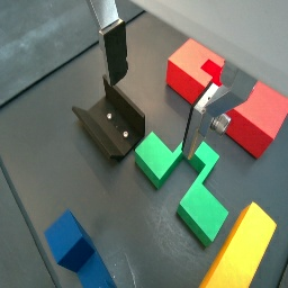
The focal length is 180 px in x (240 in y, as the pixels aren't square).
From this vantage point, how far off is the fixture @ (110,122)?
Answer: Around 0.365m.
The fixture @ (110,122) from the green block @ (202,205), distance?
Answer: My estimate is 0.212m.
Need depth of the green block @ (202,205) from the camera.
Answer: Roughly 0.268m.
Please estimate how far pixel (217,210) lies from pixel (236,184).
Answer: My estimate is 0.078m.
